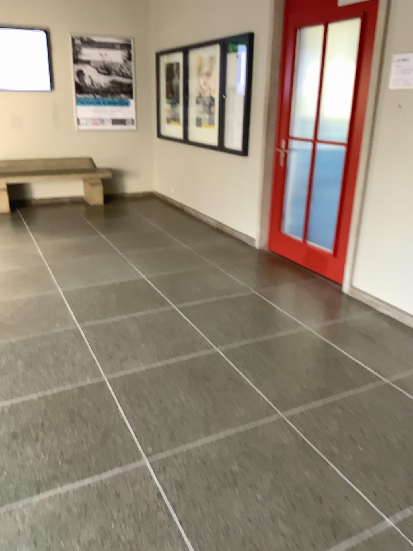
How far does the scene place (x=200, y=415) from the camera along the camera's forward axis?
223 centimetres

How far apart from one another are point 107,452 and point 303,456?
2.76 ft

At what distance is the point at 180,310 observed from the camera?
11.0ft

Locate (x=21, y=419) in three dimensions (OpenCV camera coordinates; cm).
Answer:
(-88, 69, 219)

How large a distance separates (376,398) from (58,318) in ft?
6.85

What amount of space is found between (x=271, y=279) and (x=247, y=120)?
1704 mm

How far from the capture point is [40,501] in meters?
1.75

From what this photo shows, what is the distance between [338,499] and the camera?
177 cm

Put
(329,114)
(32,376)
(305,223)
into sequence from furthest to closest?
(305,223) → (329,114) → (32,376)

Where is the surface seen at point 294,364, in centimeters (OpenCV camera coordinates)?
(51, 52, 269)

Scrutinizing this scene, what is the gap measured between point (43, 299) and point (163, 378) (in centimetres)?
144

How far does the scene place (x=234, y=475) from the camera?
1.88 metres

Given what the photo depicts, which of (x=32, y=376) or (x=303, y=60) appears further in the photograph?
(x=303, y=60)

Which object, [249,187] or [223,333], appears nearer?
[223,333]

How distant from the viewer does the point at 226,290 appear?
12.1 feet

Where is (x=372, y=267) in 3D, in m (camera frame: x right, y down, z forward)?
(1.21, -0.05, 3.40)

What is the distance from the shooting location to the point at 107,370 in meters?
2.59

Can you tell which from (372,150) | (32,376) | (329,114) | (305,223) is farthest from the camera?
(305,223)

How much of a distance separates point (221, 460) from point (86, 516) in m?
0.58

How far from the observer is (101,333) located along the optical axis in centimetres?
299

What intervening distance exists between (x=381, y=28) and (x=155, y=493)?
3.11 m

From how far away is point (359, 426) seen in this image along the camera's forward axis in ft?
7.12

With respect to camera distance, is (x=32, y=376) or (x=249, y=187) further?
(x=249, y=187)
